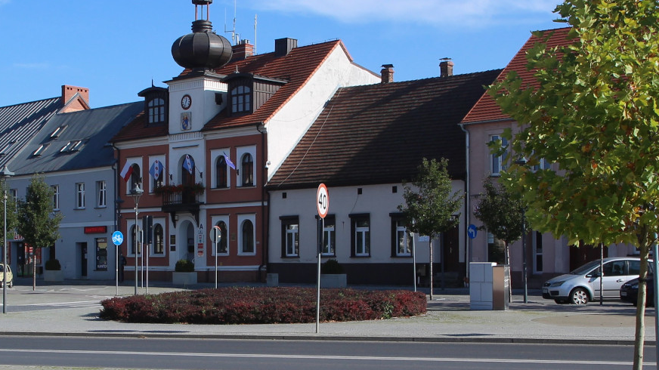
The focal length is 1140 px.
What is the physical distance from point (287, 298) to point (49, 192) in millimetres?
25205

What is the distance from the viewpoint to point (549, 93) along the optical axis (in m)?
12.6

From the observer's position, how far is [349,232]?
52475 millimetres

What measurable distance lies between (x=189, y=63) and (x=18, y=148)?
642 inches

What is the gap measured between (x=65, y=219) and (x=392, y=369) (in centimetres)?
4837

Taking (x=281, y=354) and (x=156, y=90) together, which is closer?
(x=281, y=354)

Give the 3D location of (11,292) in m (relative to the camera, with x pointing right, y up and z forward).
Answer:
(-13.86, -4.77, 49.17)

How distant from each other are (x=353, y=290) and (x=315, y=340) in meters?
7.06

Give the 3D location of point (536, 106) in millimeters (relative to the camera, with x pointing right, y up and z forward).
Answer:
(2232, 859, 12821)

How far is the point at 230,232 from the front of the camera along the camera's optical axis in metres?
56.5

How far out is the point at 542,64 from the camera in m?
12.8

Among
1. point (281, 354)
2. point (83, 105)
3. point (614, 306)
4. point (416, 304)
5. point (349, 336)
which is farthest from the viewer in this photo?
point (83, 105)

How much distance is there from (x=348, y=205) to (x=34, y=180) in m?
14.4

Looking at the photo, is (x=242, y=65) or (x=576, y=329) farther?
(x=242, y=65)

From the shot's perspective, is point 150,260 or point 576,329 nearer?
point 576,329

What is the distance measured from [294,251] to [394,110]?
8.13 meters

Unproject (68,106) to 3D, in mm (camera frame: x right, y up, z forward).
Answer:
(-16841, 5012, 72609)

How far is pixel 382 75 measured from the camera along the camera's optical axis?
6206 cm

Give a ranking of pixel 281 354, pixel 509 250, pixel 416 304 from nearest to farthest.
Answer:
pixel 281 354, pixel 416 304, pixel 509 250

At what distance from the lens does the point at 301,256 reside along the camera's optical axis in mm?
53514

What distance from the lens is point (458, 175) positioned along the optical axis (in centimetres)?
4887

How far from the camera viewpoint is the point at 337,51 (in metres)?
59.4

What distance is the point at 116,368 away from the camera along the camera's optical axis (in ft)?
59.1
